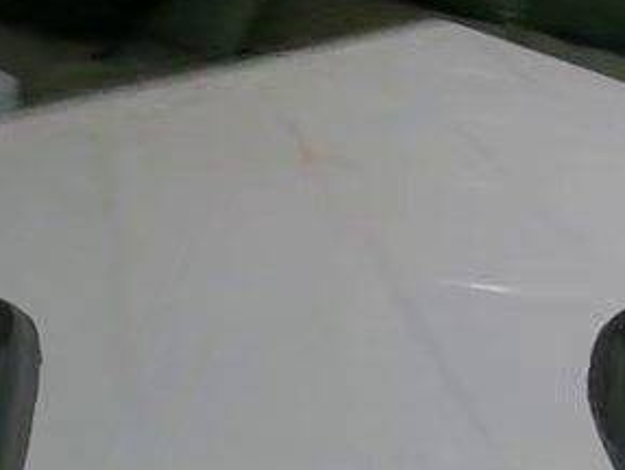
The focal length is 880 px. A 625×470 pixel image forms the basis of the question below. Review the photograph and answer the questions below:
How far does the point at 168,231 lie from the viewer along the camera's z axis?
1.194ft

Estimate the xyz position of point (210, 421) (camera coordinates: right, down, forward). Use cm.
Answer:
(-3.1, 5.6, 26.0)

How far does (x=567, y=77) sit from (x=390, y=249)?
0.51 metres

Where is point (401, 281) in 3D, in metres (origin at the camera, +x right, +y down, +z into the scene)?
(0.036, 0.019, 0.365)

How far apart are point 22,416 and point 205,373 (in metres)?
0.19

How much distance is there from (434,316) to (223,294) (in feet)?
0.27

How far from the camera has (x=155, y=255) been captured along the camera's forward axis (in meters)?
0.34

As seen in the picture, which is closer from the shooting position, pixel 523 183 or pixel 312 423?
pixel 312 423

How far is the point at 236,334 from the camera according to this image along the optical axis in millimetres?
306

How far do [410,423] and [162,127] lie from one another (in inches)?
9.66

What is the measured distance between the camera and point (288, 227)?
38.9 cm

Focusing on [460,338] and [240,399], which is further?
[460,338]

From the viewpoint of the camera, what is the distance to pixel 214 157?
0.44m

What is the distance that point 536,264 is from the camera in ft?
1.33

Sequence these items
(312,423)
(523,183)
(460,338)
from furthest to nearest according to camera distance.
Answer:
(523,183) → (460,338) → (312,423)

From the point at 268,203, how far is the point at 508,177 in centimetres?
15.7

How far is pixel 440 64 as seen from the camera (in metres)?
0.79

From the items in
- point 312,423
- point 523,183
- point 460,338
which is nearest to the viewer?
point 312,423

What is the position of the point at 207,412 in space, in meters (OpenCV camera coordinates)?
(-0.032, 0.054, 0.263)

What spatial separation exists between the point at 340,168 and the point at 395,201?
0.130ft

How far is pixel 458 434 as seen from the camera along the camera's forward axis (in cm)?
28.0

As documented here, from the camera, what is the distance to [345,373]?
29.7 centimetres
